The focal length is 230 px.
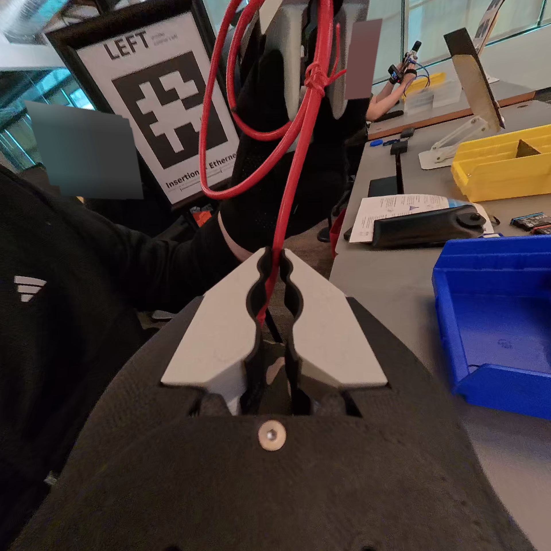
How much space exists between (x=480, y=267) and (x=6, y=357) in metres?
0.578

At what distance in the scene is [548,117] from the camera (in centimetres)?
89.3

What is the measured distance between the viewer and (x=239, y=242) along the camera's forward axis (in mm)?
257

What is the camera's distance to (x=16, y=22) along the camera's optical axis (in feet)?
9.600

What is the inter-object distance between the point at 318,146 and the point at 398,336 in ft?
1.032

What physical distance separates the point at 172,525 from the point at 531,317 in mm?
476

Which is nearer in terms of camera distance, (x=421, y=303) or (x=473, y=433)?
(x=473, y=433)

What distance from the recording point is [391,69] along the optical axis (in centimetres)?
156.5

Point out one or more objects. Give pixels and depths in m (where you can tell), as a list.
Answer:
- yellow bin (500, 167): 0.537 m
- red tie (314, 79)
- blue bin (492, 313): 0.347 m
- grey table (387, 268): 0.494 m
- sign (161, 104): 0.434 m

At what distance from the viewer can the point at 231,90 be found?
0.173m

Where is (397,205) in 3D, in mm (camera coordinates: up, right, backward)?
(195, 338, -641)

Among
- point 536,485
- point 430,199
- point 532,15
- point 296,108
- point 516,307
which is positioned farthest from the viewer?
point 532,15

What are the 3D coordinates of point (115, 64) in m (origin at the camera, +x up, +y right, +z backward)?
(0.354, -0.267, -0.387)

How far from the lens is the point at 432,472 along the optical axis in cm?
4.4

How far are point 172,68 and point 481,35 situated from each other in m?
2.075

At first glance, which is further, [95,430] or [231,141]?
[231,141]

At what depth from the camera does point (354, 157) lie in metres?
1.823

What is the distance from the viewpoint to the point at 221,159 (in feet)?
1.691
